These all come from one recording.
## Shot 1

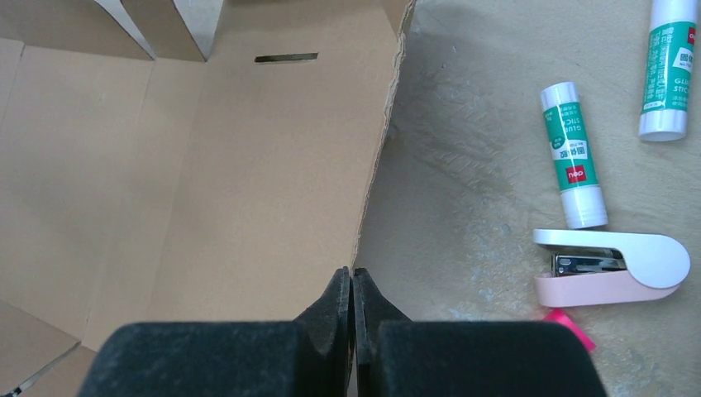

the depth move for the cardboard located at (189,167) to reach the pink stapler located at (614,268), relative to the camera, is closer
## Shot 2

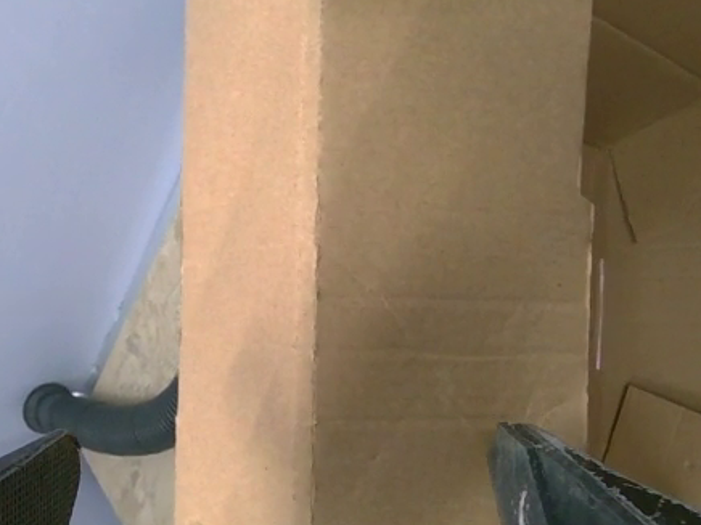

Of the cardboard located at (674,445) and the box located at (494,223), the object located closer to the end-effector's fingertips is the box.
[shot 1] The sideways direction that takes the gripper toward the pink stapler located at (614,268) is right.
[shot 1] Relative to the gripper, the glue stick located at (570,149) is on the right.
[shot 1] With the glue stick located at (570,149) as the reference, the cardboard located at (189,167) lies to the left in the picture.
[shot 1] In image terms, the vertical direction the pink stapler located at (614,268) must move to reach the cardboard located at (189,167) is up.
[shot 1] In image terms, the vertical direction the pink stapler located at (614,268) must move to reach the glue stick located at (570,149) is up.
